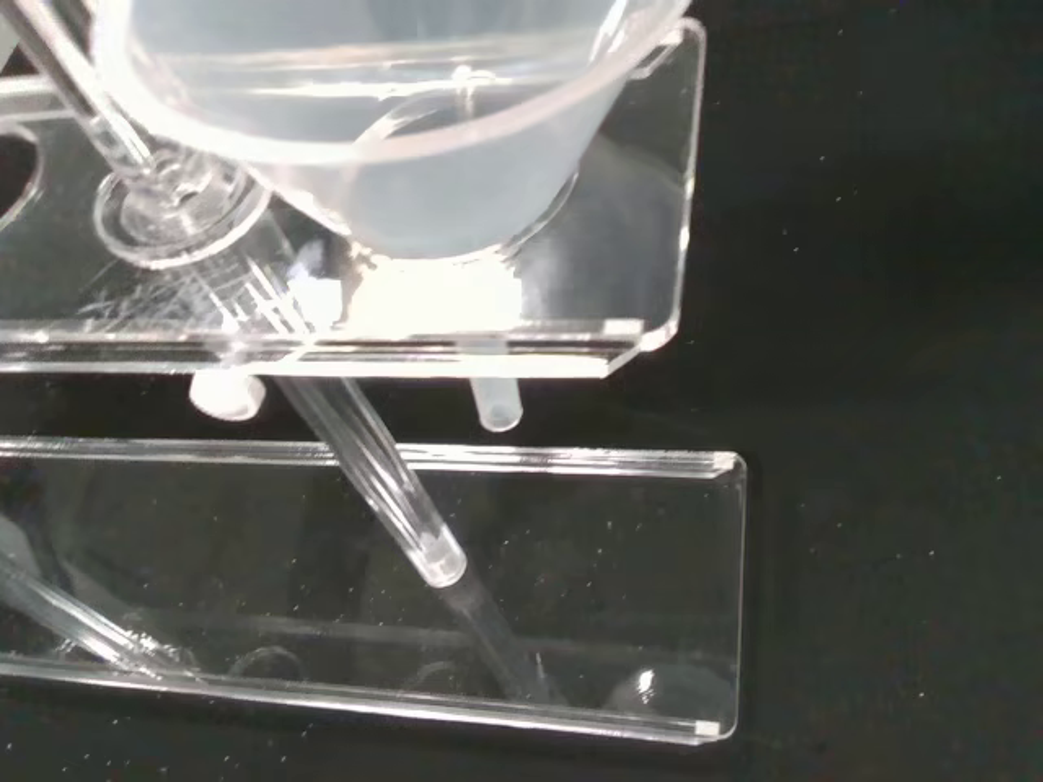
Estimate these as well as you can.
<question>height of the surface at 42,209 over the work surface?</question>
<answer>Its height is 18.5 centimetres.</answer>
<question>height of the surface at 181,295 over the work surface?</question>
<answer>It's 18.5 centimetres up.</answer>
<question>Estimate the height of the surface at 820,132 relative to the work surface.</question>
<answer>It's 0.0 centimetres up.</answer>
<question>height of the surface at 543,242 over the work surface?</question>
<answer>Its height is 18.6 centimetres.</answer>
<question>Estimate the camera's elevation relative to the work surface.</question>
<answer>It's 30.4 centimetres up.</answer>
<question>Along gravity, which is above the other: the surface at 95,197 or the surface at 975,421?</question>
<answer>It's the surface at 95,197.</answer>
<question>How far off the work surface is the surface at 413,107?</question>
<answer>Its height is 18.5 centimetres.</answer>
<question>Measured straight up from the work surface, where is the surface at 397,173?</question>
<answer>It's 21.8 centimetres up.</answer>
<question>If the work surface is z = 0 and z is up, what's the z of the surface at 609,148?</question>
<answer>Its height is 18.5 centimetres.</answer>
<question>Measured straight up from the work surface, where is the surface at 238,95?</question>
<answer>Its height is 20.0 centimetres.</answer>
